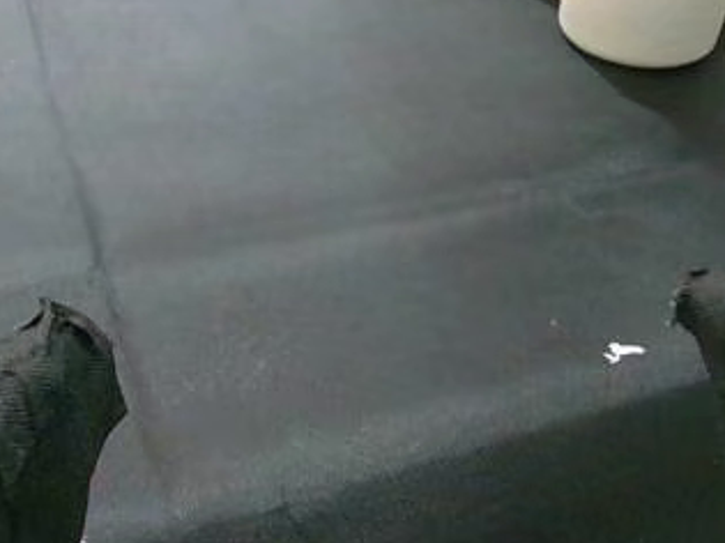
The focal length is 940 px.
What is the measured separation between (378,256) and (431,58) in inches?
4.19

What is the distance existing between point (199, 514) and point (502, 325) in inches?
3.39

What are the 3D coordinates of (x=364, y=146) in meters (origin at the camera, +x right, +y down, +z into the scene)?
(0.001, -0.038, 0.285)

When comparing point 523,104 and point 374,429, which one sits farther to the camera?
point 523,104

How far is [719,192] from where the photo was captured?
0.273 meters

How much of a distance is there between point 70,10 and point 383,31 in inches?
4.57

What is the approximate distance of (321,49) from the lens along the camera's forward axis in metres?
0.329

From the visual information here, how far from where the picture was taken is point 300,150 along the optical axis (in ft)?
0.925

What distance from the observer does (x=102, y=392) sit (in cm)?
10.1

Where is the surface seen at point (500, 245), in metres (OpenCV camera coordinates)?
(0.037, -0.007, 0.253)

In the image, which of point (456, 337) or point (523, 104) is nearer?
point (456, 337)

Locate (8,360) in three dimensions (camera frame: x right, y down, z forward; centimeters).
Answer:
(-3.2, 0.8, 8.5)

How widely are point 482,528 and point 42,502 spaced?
0.135m

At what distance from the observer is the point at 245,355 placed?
0.222m

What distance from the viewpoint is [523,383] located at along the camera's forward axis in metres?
0.221

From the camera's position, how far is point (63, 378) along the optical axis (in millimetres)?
90

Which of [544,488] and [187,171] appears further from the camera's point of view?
[187,171]

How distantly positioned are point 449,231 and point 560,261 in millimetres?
31

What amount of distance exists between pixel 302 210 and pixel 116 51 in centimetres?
10.9

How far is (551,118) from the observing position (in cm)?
29.7

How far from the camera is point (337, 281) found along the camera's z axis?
240mm
